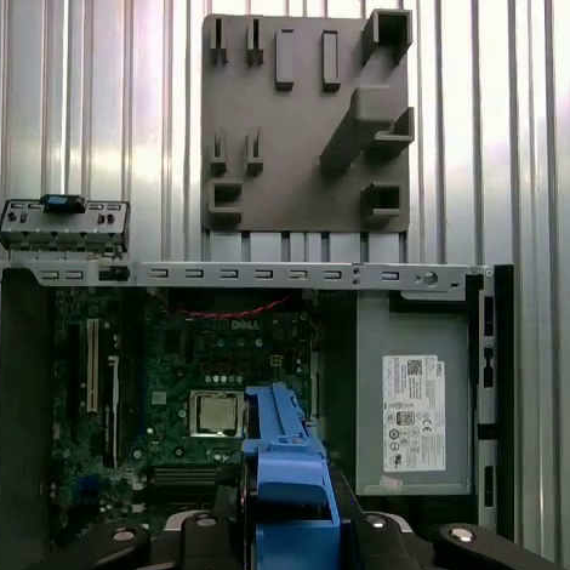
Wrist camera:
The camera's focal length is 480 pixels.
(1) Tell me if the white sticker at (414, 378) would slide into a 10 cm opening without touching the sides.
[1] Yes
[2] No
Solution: 1
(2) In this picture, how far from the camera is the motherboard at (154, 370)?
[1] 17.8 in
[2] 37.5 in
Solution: 1
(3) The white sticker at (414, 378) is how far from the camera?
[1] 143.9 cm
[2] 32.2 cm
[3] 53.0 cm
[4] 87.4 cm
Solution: 2
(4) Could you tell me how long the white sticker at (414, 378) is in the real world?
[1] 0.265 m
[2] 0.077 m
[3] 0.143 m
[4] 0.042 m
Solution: 2
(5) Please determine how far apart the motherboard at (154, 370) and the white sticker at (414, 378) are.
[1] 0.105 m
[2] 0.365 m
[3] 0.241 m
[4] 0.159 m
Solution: 3
